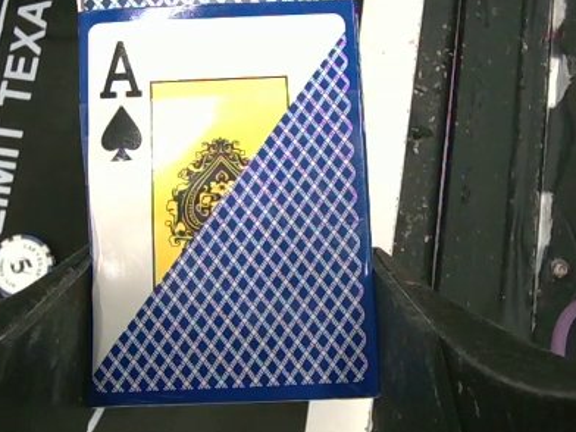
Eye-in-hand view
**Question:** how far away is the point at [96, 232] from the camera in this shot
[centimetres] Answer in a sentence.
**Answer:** The point at [96, 232] lies at roughly 12.4 cm from the camera.

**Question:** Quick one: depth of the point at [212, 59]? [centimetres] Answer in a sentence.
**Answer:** The camera sees the point at [212, 59] at a depth of 13.0 cm.

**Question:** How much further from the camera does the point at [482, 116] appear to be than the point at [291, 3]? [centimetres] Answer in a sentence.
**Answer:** The additional distance from the camera to the point at [482, 116], beyond the point at [291, 3], is 26.1 cm.

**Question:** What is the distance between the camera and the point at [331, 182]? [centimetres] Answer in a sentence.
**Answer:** The camera is separated from the point at [331, 182] by 12.8 cm.

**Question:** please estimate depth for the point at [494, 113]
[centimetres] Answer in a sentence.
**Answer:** The distance from the camera to the point at [494, 113] is 39.5 cm.

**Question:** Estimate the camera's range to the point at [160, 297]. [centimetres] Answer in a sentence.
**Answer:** Looking through the camera, the point at [160, 297] is about 12.1 cm away.

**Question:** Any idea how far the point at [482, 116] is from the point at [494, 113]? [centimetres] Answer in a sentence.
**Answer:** The distance of the point at [482, 116] from the point at [494, 113] is about 0.8 cm.

